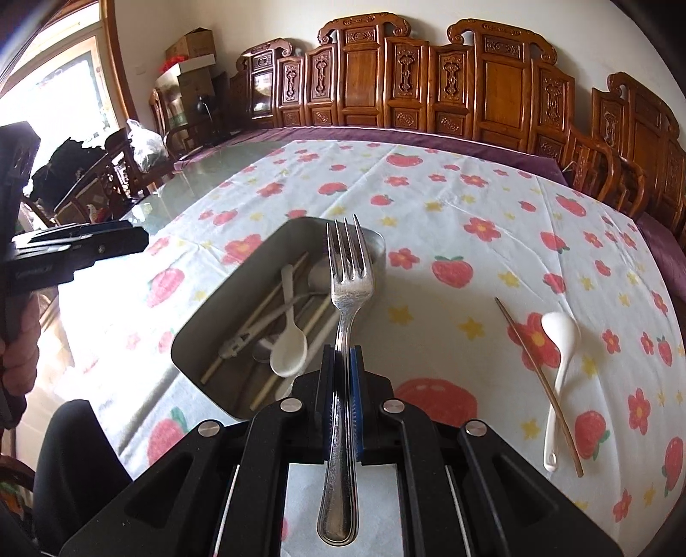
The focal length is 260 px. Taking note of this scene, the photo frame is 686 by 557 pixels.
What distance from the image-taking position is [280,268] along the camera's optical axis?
30.4cm

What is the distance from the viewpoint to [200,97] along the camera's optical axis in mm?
1237

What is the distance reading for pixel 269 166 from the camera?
589 millimetres

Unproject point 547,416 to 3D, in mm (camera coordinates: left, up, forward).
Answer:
(-180, -111, 158)

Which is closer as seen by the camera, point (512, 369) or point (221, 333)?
point (512, 369)

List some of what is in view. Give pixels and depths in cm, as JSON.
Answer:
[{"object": "white ladle-style spoon", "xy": [560, 342], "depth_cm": 18.2}, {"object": "metal fork", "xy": [350, 279], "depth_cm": 15.4}, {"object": "single brown chopstick", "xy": [541, 375], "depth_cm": 18.4}]

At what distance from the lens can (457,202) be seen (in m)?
0.381

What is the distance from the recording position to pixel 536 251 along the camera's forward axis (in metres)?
0.291

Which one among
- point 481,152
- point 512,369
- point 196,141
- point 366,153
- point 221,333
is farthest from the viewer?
point 196,141

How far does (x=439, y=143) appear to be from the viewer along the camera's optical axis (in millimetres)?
899

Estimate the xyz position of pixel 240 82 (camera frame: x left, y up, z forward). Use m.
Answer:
(0.715, 1.465, 1.340)

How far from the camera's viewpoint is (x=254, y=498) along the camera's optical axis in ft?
0.140

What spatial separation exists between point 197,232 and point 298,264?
9.56 inches

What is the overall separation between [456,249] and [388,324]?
14.5 centimetres

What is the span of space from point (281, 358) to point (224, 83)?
2161mm

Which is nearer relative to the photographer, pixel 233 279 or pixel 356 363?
pixel 356 363

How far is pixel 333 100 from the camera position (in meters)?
1.173

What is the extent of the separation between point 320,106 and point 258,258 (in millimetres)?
1381
